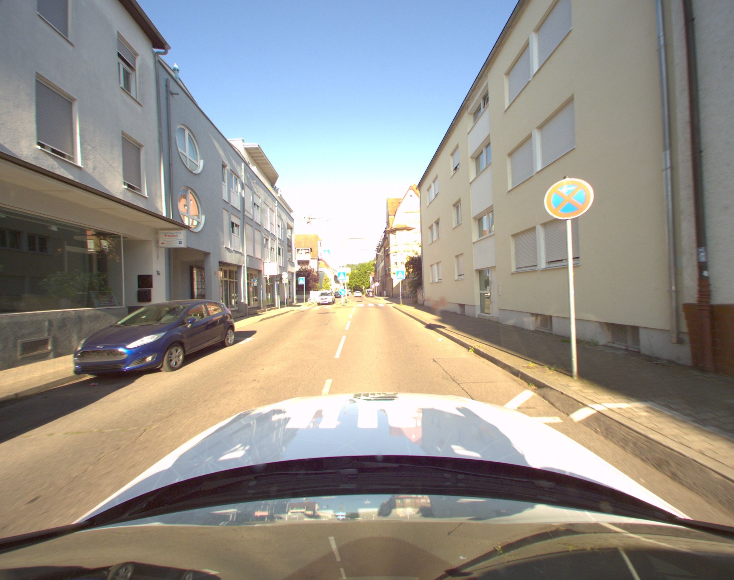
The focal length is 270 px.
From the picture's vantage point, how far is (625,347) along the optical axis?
18.5 ft

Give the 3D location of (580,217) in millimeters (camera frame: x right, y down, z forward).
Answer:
(4899, -1631, 6446)

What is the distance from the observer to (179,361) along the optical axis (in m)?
6.00

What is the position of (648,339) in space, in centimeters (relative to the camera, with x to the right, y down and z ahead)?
(508, 92, 505)

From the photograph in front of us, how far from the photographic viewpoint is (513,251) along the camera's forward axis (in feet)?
31.0

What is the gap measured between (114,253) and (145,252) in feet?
3.23

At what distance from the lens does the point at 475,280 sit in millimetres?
12607

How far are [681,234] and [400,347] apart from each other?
553cm

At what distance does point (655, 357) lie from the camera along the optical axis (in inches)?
183

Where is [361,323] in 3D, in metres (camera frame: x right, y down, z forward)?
(-0.50, 1.60, 12.63)

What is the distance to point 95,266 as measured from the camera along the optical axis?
982 cm

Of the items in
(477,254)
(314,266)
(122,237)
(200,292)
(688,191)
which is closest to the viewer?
(688,191)

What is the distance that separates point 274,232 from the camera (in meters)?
26.5

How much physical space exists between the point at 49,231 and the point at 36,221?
0.98 feet

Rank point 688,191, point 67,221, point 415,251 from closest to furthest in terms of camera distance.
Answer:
1. point 688,191
2. point 67,221
3. point 415,251

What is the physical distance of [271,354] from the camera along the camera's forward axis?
21.5 feet

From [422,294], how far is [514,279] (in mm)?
14447

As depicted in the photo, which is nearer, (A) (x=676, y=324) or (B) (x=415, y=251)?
(A) (x=676, y=324)

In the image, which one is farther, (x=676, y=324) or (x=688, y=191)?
(x=676, y=324)

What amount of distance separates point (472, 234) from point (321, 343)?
8.71m

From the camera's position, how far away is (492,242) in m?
10.8

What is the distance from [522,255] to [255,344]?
883 cm

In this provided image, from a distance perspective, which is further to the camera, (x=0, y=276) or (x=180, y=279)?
(x=180, y=279)
